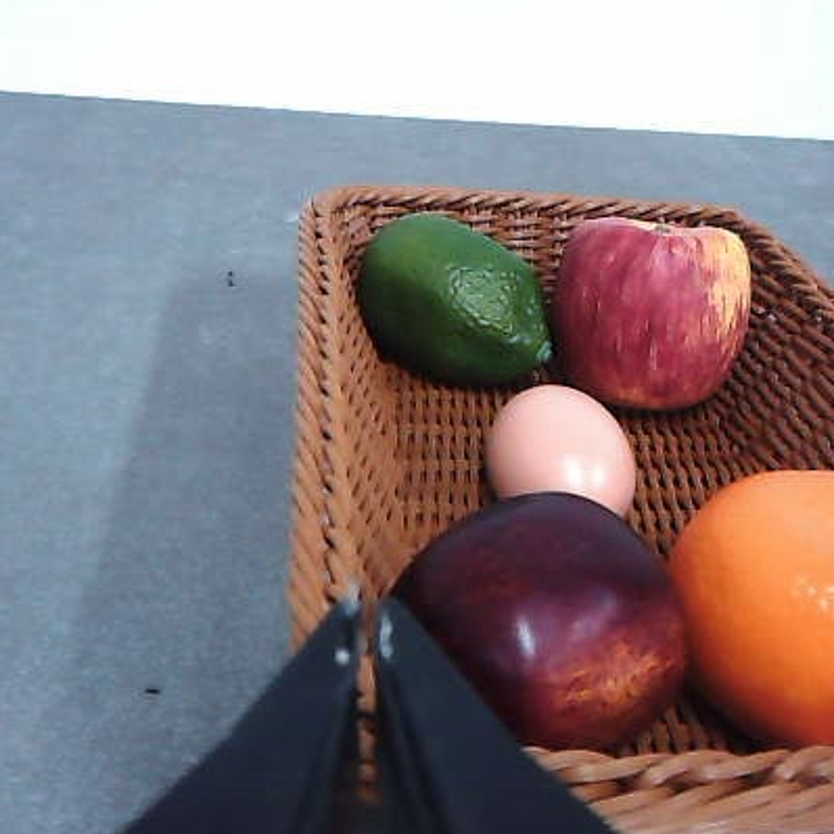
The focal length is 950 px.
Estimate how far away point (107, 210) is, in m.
0.525
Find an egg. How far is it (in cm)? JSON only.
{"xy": [559, 446], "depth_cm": 28.4}
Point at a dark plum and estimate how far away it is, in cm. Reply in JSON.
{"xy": [557, 615], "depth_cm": 19.9}
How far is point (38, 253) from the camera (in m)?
0.472
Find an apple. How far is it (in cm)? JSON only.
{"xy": [653, 312], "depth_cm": 33.0}
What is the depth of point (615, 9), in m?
0.672
